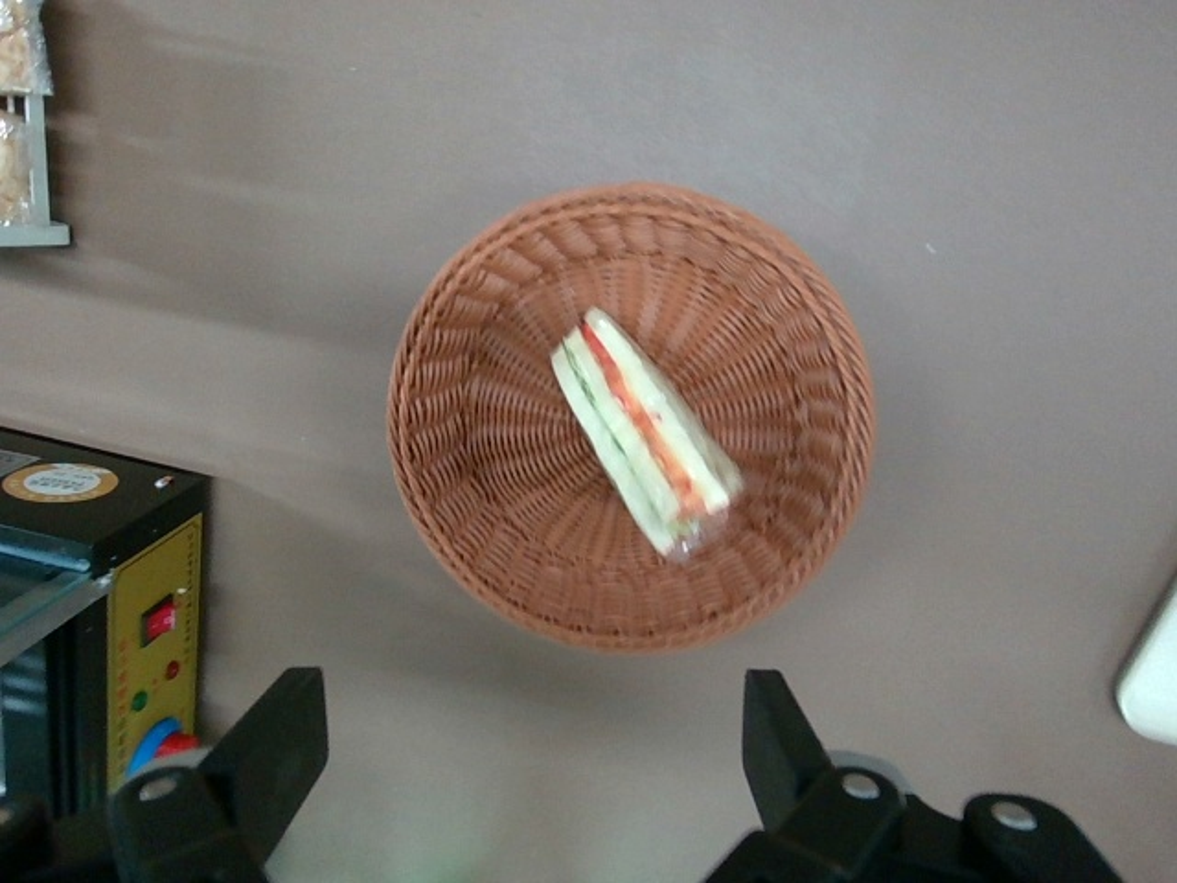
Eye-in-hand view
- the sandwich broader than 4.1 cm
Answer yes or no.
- Yes
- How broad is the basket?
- 29 cm
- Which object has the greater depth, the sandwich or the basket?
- The basket, by depth.
